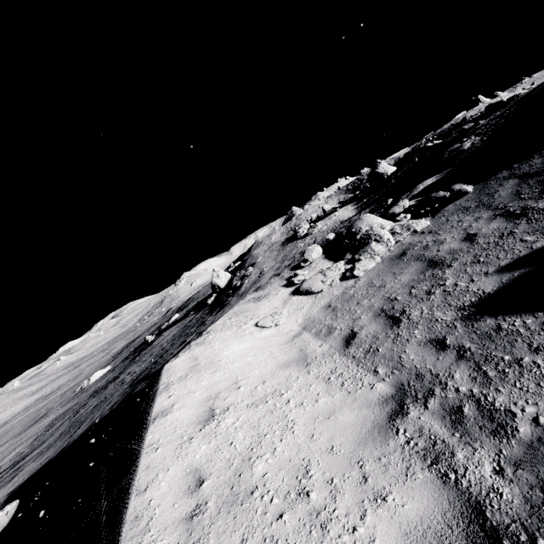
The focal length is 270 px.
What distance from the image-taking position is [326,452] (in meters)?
3.45

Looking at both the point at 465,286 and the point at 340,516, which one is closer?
the point at 340,516

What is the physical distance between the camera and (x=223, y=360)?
23.4ft

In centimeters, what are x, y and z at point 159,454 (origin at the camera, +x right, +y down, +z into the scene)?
(-176, 285, 425)

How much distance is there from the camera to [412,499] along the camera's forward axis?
2598 mm

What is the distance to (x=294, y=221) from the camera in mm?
72000

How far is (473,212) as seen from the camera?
26.8ft

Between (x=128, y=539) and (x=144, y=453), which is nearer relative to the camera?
(x=128, y=539)

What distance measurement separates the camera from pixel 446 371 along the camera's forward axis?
3949mm

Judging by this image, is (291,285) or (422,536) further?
(291,285)

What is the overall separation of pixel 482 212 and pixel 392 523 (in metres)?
8.26

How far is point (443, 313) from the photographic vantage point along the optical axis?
5.07 meters

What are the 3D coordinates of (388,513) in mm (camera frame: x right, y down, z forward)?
(1093, 2261, 2543)

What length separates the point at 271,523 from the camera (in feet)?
9.20

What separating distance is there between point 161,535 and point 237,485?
91 cm

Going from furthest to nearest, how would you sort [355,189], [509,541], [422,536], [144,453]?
[355,189] → [144,453] → [422,536] → [509,541]

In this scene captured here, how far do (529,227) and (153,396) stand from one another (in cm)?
913

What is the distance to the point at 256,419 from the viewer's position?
15.0 feet

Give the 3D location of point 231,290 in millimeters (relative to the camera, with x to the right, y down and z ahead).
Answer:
(-5474, 2478, 36875)

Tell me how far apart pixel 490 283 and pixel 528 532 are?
157 inches

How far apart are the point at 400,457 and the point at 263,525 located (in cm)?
164

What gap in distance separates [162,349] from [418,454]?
35.4 meters

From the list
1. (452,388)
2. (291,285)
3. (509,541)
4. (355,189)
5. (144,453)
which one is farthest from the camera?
(355,189)
